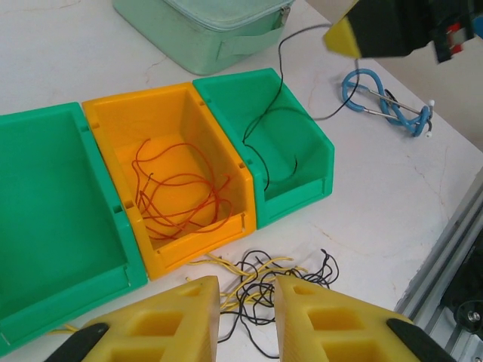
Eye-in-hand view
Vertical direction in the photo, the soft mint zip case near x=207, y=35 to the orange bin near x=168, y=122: down.
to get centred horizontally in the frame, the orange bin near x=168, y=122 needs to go right.
